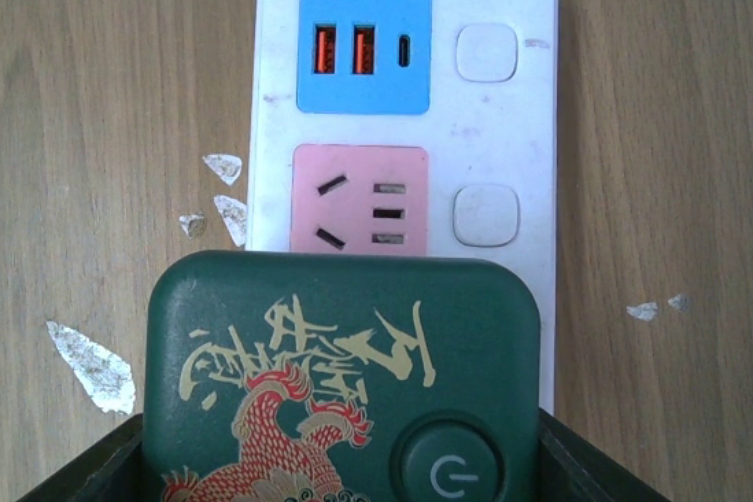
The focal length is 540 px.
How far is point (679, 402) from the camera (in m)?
0.16
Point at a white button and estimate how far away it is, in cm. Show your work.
Location: (487, 44)
Opposite edges: (457, 52), (516, 52)
Apparent size = 516 − 457 = 59 px
True size ≈ 1.5 cm
Distance = focal length × true size / apparent size = 540 × 1.5 / 59 = 13.7 cm
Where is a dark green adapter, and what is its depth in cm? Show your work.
Location: (340, 403)
Opposite edges: (145, 415), (537, 427)
Apparent size = √((537 − 145)² + (427 − 415)²) = 392 px
True size ≈ 5.5 cm
Distance = focal length × true size / apparent size = 540 × 5.5 / 392 = 7.6 cm
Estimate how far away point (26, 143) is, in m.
0.17
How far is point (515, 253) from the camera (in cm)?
13.2
